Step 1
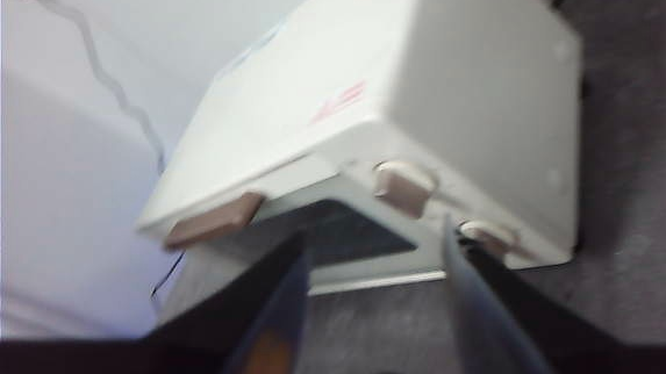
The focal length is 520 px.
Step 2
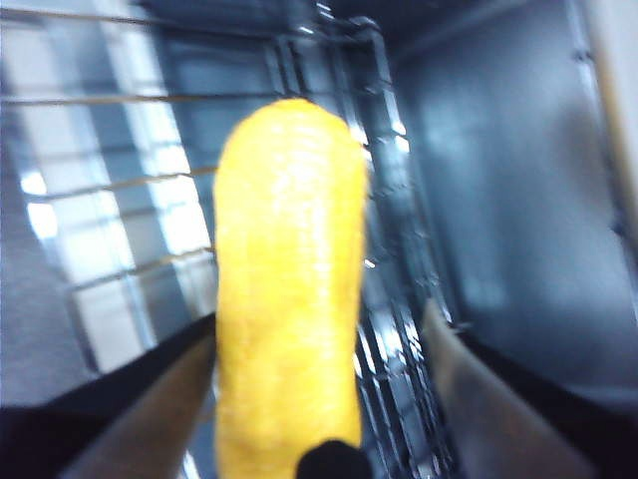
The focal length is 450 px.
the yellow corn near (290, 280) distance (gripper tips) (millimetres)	26
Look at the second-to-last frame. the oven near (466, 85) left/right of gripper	right
